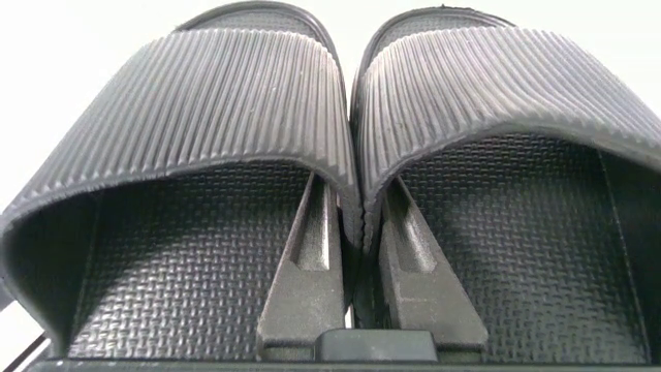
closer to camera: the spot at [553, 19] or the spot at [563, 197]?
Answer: spot at [563, 197]
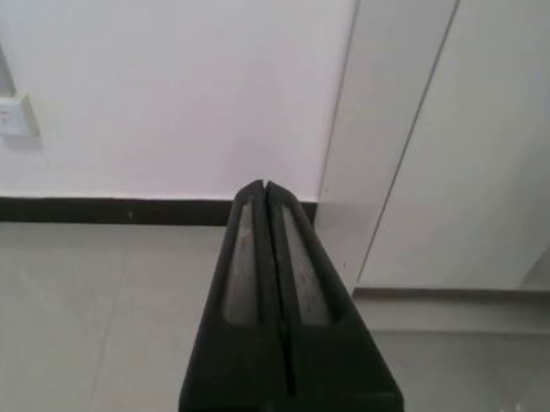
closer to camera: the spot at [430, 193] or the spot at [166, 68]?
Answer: spot at [430, 193]
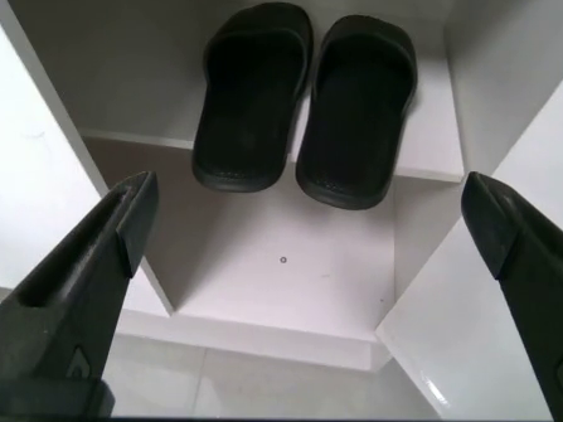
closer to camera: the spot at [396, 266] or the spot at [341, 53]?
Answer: spot at [341, 53]
